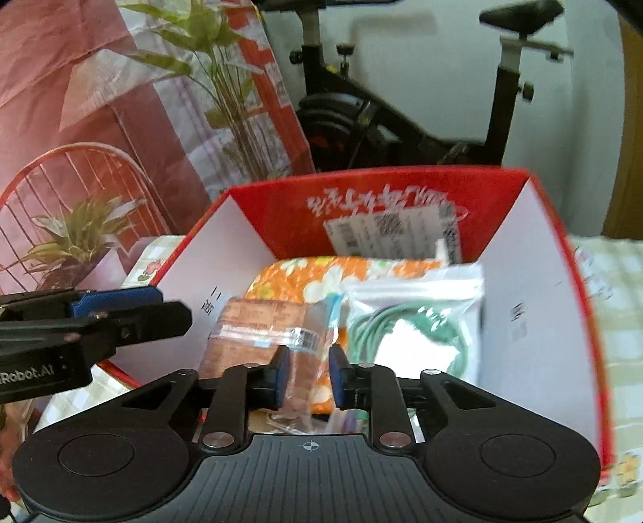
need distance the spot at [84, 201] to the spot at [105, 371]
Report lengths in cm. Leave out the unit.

44.9

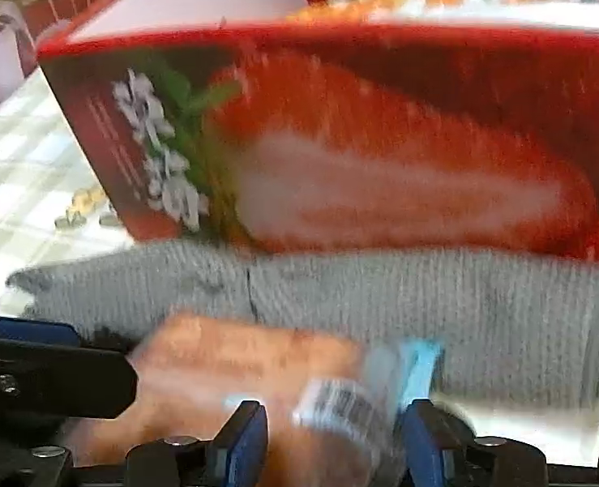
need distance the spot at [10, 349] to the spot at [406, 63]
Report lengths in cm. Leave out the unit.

14.2

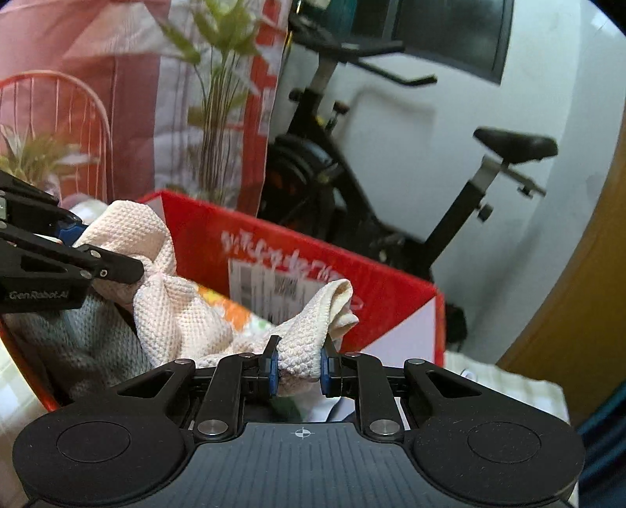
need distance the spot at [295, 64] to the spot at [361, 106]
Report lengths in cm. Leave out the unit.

30.8

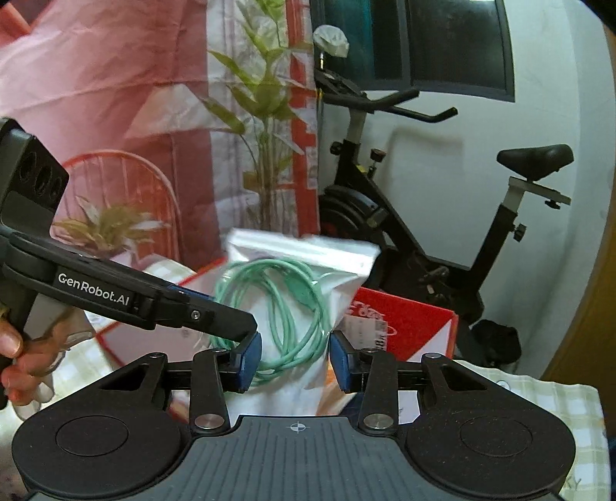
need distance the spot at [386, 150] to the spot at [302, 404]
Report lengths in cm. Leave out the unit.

122.4

